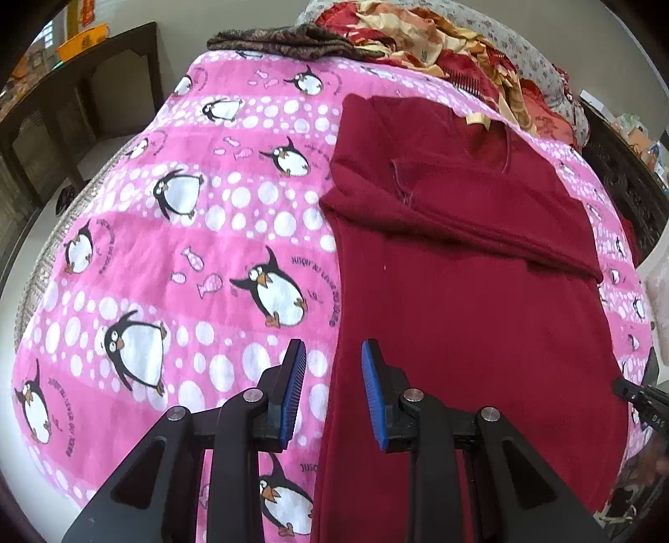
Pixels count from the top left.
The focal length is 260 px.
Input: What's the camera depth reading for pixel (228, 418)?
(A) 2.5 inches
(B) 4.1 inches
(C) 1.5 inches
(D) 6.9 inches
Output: (A)
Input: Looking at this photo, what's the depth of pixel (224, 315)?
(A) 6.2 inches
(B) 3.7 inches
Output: (A)
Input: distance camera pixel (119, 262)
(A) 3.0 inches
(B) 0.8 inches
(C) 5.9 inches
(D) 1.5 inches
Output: (C)
